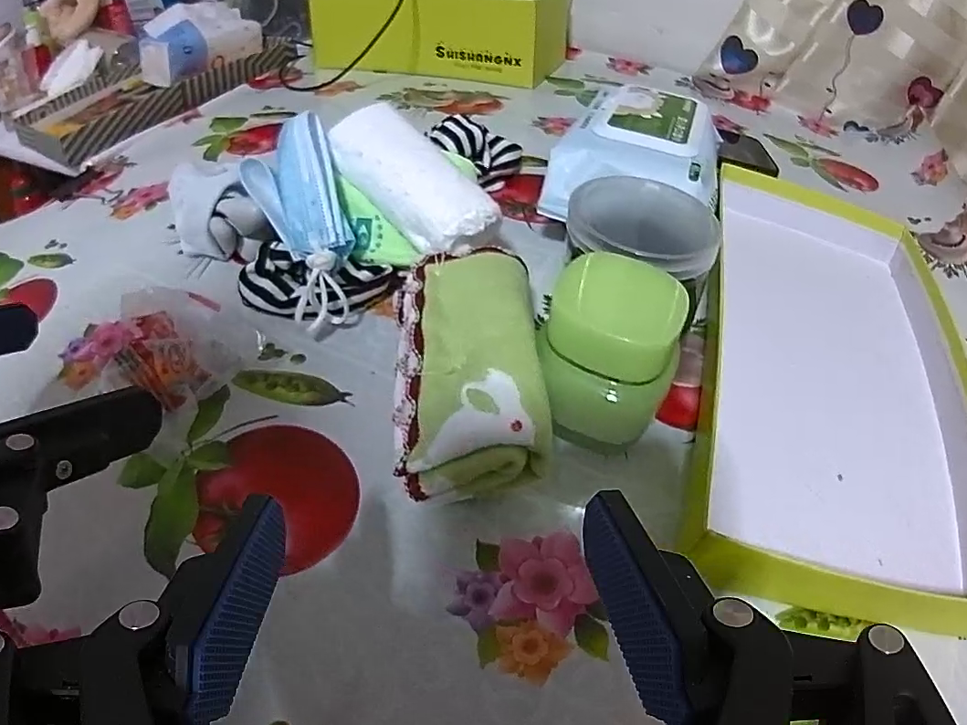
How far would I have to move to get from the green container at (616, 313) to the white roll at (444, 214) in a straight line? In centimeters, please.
10 cm
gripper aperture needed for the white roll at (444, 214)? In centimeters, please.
4 cm
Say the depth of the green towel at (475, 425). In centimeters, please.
18 cm
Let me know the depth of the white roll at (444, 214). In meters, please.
0.25 m
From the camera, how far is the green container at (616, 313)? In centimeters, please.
18 cm
